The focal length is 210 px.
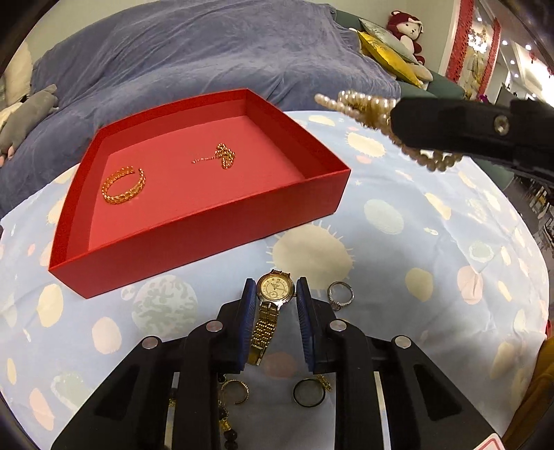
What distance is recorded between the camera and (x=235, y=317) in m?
0.085

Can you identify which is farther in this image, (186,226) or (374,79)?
(374,79)

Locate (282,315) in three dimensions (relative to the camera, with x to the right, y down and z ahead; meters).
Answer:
(0.003, 0.055, 0.136)

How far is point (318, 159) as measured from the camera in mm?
187

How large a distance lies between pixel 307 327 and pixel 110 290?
0.495 ft

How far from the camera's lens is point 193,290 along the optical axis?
0.456ft

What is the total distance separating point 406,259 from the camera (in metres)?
0.171

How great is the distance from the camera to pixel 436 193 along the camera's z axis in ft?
0.793

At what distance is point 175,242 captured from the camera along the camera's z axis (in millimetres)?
125

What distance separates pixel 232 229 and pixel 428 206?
233 mm

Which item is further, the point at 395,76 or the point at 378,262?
the point at 395,76

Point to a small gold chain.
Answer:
(223, 156)

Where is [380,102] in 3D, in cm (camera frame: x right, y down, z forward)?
(4.0, -5.0, 6.5)

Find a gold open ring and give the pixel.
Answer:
(237, 391)

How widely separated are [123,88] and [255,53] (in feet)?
1.991

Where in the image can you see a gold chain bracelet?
(123, 187)

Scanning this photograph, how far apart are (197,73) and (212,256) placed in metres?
0.726

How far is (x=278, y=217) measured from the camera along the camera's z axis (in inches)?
6.19

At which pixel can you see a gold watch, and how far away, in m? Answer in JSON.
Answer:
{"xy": [272, 305], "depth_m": 0.120}

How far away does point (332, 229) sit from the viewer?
0.605 ft

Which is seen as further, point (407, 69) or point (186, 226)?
point (407, 69)

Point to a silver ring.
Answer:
(341,294)

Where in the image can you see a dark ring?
(310,391)
